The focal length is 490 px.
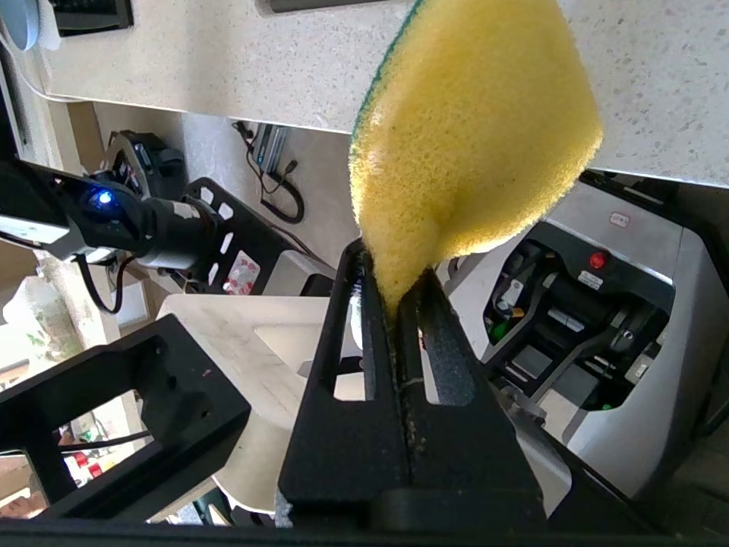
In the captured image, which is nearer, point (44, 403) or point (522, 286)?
point (44, 403)

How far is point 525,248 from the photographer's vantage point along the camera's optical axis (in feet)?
3.403

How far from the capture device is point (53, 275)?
1.496 m

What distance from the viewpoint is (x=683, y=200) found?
87.8 centimetres

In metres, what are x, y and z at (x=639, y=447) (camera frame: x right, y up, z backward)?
(0.517, -0.328, -0.947)

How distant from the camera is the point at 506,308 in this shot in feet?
3.637

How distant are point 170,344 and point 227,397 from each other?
0.054 meters

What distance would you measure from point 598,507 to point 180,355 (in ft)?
1.037

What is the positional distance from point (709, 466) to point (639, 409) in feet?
1.193

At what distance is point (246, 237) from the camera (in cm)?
60.3

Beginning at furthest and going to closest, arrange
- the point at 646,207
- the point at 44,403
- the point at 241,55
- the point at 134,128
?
the point at 134,128, the point at 646,207, the point at 241,55, the point at 44,403

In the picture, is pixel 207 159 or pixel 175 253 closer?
pixel 175 253

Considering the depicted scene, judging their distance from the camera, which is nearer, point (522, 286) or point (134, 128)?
point (522, 286)

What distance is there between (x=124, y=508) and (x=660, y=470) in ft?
3.391

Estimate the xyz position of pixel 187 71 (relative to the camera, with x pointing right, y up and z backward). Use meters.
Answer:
(-0.212, 0.241, -0.573)

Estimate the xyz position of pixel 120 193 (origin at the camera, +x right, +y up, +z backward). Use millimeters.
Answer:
(-266, 87, -517)

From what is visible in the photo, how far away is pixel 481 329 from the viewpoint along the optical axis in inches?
45.53

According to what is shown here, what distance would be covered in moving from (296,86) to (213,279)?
0.291 meters

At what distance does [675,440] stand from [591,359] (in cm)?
22.4

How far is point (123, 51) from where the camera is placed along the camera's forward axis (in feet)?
2.235

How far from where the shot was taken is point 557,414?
112.5 centimetres

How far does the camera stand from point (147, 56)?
0.634 metres

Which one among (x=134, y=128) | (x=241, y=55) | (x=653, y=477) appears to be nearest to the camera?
(x=241, y=55)
